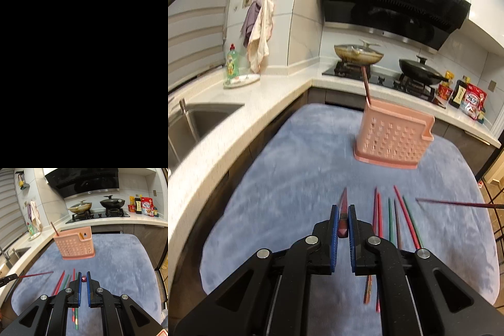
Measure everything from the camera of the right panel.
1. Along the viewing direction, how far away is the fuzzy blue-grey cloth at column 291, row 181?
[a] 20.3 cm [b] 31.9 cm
[b]
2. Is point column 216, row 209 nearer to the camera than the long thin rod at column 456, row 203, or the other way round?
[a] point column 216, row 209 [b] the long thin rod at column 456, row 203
[a]
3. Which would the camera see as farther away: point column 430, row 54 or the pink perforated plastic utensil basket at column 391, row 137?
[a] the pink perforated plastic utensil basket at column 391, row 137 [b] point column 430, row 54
[b]
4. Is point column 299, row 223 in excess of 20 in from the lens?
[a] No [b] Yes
[a]
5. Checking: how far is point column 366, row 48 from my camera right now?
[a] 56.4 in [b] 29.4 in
[b]
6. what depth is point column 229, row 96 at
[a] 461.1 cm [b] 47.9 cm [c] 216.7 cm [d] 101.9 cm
[b]
